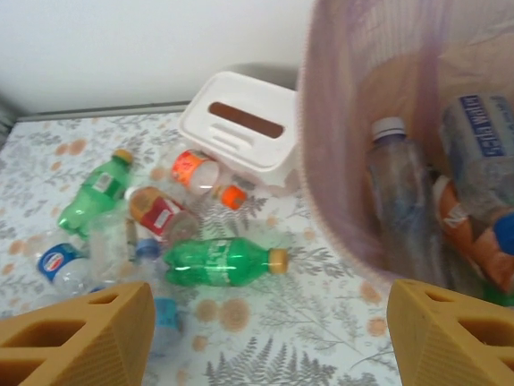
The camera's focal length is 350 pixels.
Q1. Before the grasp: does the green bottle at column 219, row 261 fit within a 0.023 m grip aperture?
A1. no

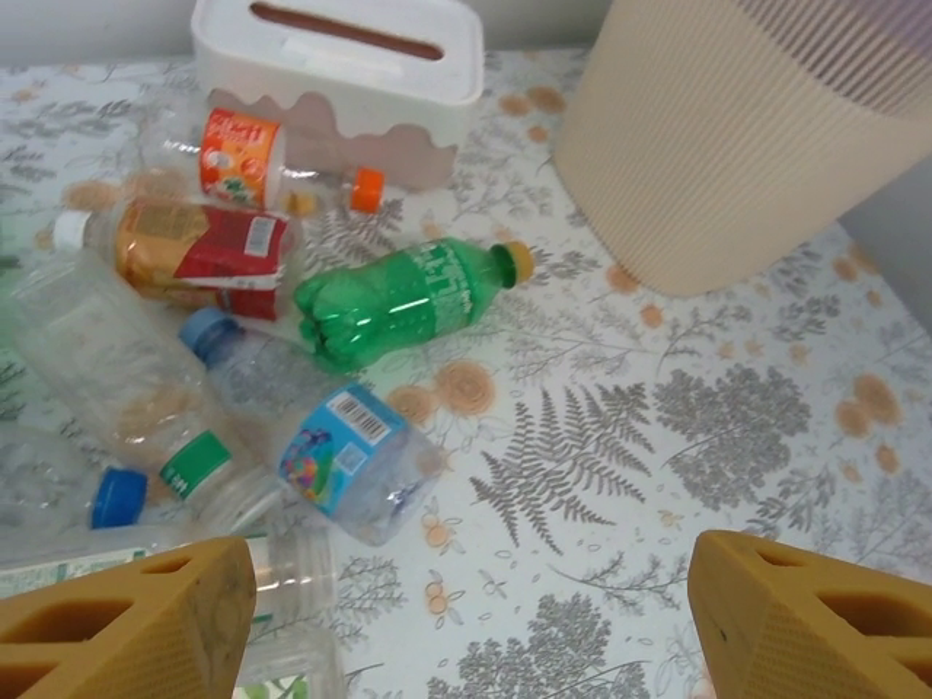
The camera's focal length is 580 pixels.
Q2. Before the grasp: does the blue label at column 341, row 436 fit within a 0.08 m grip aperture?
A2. yes

